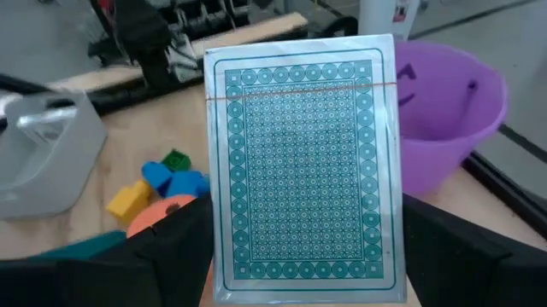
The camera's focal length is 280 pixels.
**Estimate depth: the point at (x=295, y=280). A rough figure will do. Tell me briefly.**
9 cm or so.

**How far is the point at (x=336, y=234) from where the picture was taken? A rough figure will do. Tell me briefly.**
9 cm, roughly.

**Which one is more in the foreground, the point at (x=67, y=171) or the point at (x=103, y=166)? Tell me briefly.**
The point at (x=67, y=171).

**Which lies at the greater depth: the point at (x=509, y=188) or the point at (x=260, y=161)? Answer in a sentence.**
The point at (x=509, y=188) sits farther back.

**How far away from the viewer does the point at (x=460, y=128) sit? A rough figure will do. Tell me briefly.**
Approximately 35 cm.

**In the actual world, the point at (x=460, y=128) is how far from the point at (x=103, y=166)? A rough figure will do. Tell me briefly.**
Estimated: 53 cm.

